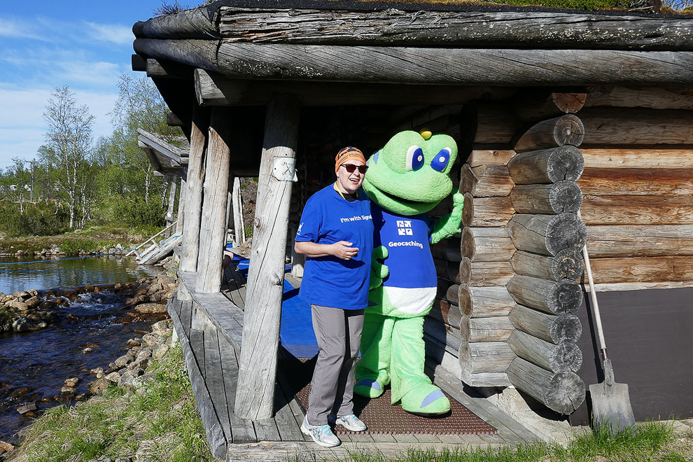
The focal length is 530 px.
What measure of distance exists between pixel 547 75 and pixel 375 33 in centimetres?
114

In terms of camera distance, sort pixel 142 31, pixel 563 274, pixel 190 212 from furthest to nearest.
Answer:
1. pixel 190 212
2. pixel 142 31
3. pixel 563 274

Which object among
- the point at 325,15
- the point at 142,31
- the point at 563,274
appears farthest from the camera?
the point at 142,31

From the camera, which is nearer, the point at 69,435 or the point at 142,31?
the point at 142,31

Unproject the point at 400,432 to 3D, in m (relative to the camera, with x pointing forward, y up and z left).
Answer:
(3.72, -1.42, -0.38)

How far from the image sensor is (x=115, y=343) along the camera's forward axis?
11.6 meters

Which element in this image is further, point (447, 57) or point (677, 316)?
point (677, 316)

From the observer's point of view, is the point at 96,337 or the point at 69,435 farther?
the point at 96,337

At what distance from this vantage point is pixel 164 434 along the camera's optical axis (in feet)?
16.1

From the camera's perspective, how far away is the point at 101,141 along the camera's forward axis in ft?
157

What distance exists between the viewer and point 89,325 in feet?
43.2

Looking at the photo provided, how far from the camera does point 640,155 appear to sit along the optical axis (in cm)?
434

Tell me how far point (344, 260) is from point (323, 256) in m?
0.15

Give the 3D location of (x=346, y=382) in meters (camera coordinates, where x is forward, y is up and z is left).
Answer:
(3.75, -1.08, 0.00)

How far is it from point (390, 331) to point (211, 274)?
10.7 feet

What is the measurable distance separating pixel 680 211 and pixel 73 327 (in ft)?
42.8

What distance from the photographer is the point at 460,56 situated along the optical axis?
129 inches

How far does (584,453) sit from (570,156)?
2019mm

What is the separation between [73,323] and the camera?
13289mm

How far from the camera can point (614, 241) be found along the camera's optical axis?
4301mm

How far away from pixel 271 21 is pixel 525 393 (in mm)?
3250

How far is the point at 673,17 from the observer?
3.48 meters

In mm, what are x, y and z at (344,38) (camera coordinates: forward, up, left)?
(3066, 1103, 16)
